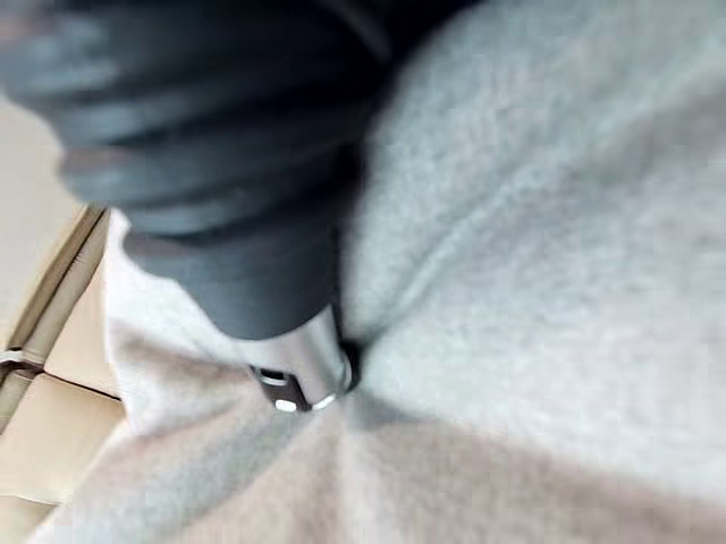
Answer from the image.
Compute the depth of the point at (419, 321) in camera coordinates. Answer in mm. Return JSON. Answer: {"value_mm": 85}
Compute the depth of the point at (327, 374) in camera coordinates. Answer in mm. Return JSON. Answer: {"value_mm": 98}
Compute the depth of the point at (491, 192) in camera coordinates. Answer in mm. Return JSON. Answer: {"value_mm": 67}
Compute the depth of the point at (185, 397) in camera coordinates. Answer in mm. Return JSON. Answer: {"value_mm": 93}
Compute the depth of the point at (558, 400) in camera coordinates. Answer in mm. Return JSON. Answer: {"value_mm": 61}
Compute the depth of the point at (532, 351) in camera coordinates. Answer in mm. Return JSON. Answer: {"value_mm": 68}
